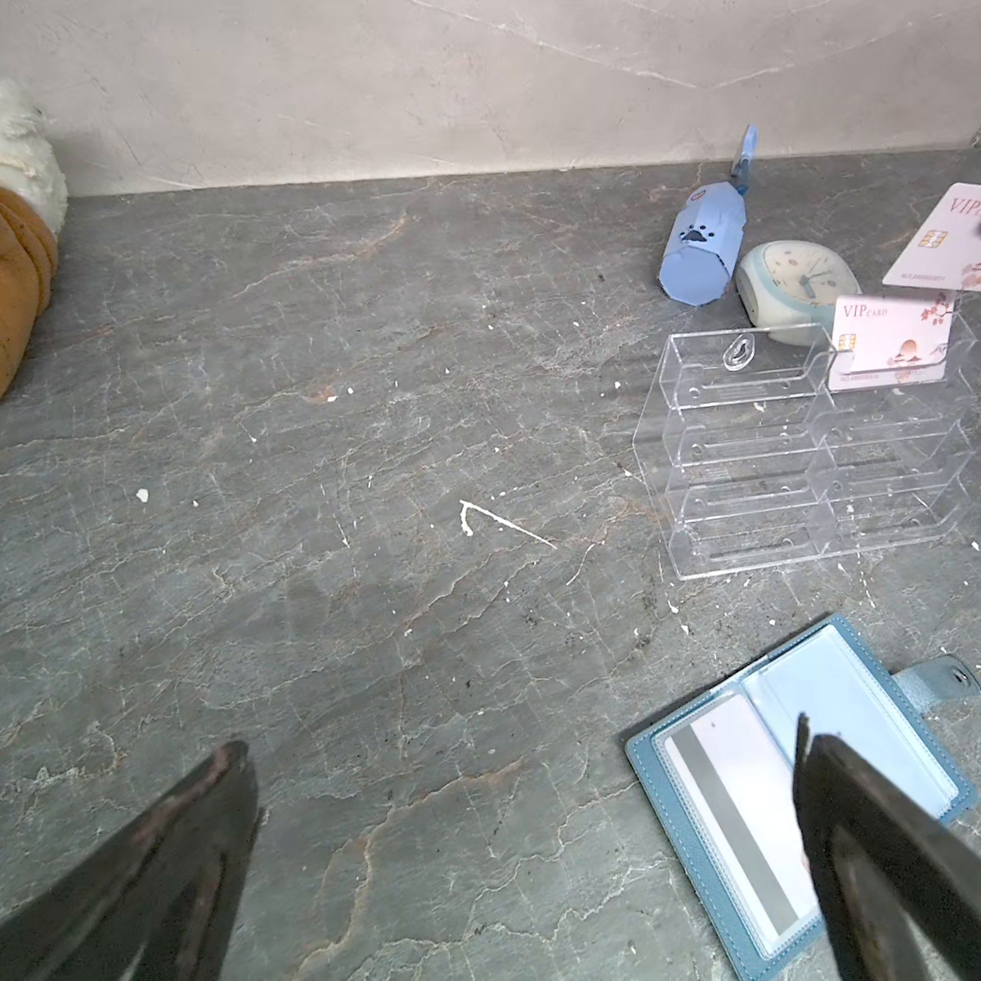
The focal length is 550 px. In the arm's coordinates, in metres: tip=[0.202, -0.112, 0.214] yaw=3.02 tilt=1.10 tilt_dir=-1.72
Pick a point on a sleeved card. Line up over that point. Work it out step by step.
Sleeved card: pixel (726, 790)
Going straight down, the gripper lands at: (501, 856)
Error right in the picture ≈ 0.112 m
Error up in the picture ≈ 0.025 m
Picture right, in the arm's axes = (cos(yaw), sin(yaw)) = (cos(3.02), sin(3.02)) = (-0.993, 0.121)
Picture up, in the arm's axes = (-sin(yaw), cos(yaw)) = (-0.121, -0.993)
Move = error right × picture right + error up × picture up = 0.112 × (-0.993, 0.121) + 0.025 × (-0.121, -0.993) = (-0.114, -0.011) m
Target = tip + move = (0.202, -0.112) + (-0.114, -0.011) = (0.088, -0.123) m
Distance to move = √((-0.114)² + (-0.011)²) = 0.115 m
Lined up before the move (within 0.02 m)? 0.115 ≥ 0.02, so no
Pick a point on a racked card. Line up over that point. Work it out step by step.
Racked card: pixel (891, 344)
Going straight down, the gripper lands at: (501, 856)
Error right in the picture ≈ 0.240 m
Error up in the picture ≈ 0.247 m
Picture right, in the arm's axes = (cos(yaw), sin(yaw)) = (cos(3.02), sin(3.02)) = (-0.993, 0.121)
Picture up, in the arm's axes = (-sin(yaw), cos(yaw)) = (-0.121, -0.993)
Move = error right × picture right + error up × picture up = 0.240 × (-0.993, 0.121) + 0.247 × (-0.121, -0.993) = (-0.268, -0.216) m
Target = tip + move = (0.202, -0.112) + (-0.268, -0.216) = (-0.066, -0.328) m
Distance to move = √((-0.268)² + (-0.216)²) = 0.344 m
Lined up before the move (within 0.02 m)? 0.344 ≥ 0.02, so no
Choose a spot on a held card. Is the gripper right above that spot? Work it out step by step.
Held card: pixel (971, 254)
Going straight down, the gripper lands at: (501, 856)
Error right in the picture ≈ 0.240 m
Error up in the picture ≈ 0.239 m
Picture right, in the arm's axes = (cos(yaw), sin(yaw)) = (cos(3.02), sin(3.02)) = (-0.993, 0.121)
Picture up, in the arm's axes = (-sin(yaw), cos(yaw)) = (-0.121, -0.993)
Move = error right × picture right + error up × picture up = 0.240 × (-0.993, 0.121) + 0.239 × (-0.121, -0.993) = (-0.267, -0.208) m
Target = tip + move = (0.202, -0.112) + (-0.267, -0.208) = (-0.065, -0.320) m
Distance to move = √((-0.267)² + (-0.208)²) = 0.338 m
Lined up (within 0.02 m)? 0.338 ≥ 0.02, so no
